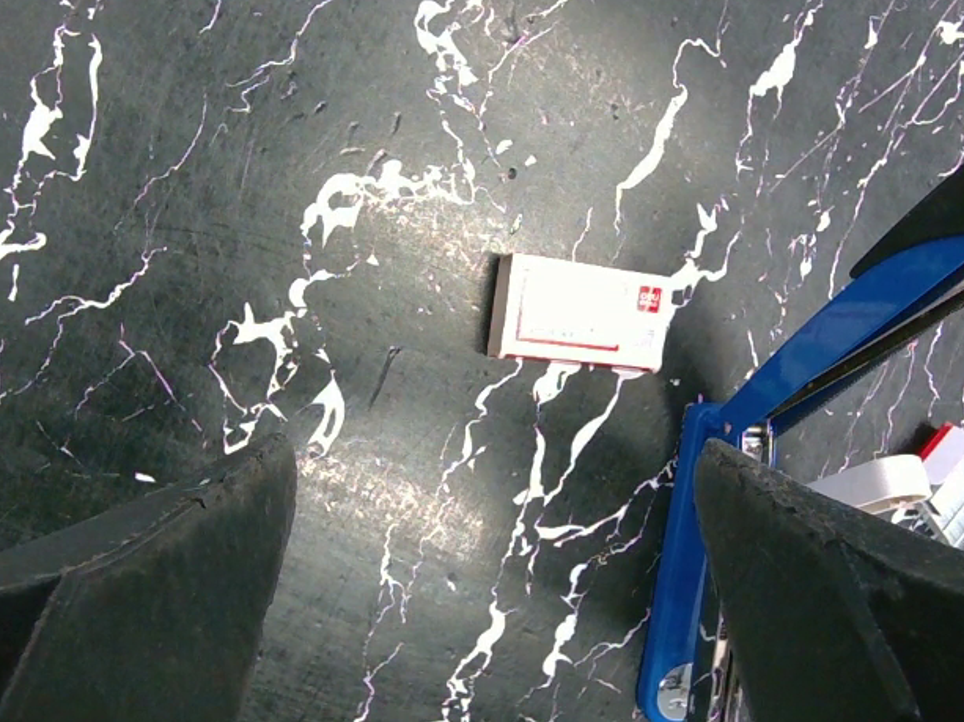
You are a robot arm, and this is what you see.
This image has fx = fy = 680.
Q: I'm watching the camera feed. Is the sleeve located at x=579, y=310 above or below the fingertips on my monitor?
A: Above
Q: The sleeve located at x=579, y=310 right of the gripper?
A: Yep
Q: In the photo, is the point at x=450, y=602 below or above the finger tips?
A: Below
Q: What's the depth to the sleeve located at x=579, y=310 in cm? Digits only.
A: 25.7
